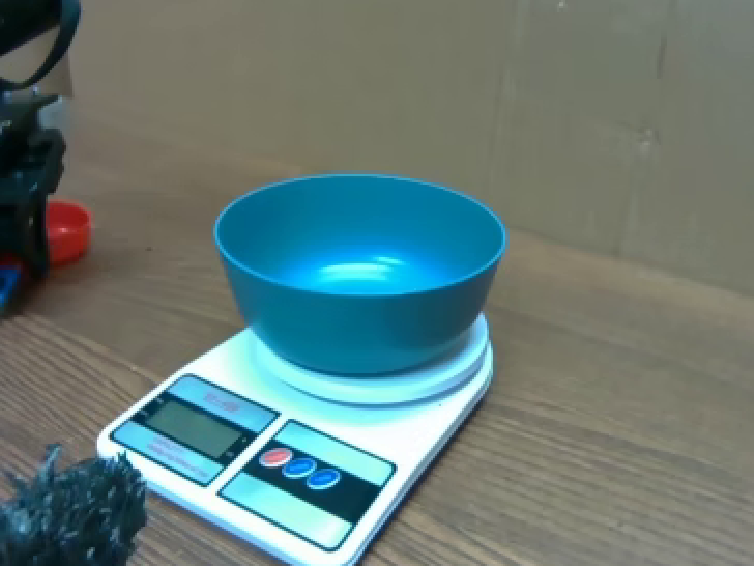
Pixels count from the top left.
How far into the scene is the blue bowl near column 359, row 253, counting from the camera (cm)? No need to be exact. 47 cm.
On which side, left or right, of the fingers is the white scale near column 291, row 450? Left.
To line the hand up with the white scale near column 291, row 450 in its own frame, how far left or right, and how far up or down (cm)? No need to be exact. Left by 9 cm / down by 16 cm.
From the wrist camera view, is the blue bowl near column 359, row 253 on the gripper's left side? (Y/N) Y.
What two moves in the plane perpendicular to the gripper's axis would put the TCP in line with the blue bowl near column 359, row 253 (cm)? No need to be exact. Left by 8 cm / down by 13 cm.
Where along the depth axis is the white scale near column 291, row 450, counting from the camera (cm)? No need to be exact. 34 cm.
